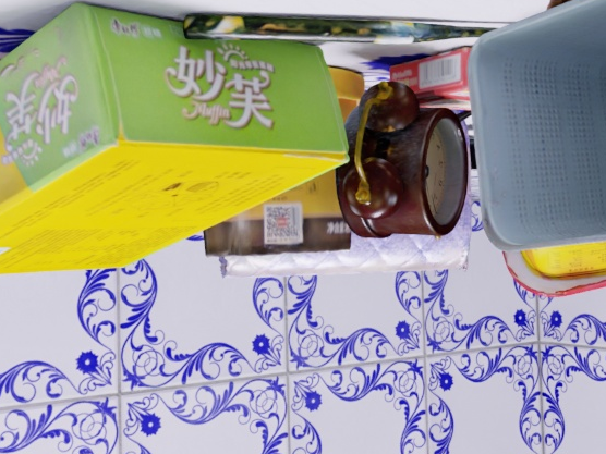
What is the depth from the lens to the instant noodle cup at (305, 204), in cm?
64.3
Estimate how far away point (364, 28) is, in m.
0.470
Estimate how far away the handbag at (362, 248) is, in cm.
76.8
